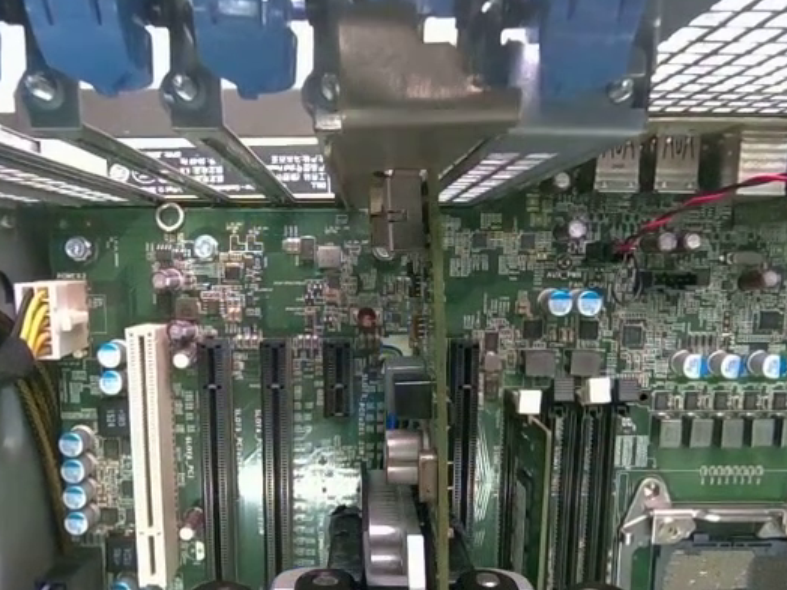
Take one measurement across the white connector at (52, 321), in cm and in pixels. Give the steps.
Actual size ≈ 2.3 cm
Endpoints: (50, 282), (55, 359)
Size in the image = sqrt((55 - 50)^2 + (359 - 282)^2) = 77 px
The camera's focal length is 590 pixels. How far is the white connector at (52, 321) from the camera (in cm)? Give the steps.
Distance = focal length * actual size / size in the image = 590 * 2.3 / 77 = 17.6 cm
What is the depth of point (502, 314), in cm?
19.6
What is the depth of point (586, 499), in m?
0.203
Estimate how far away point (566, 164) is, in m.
0.109
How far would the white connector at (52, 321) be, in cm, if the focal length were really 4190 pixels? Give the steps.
Distance = focal length * actual size / size in the image = 4190 * 2.3 / 77 = 125.2 cm
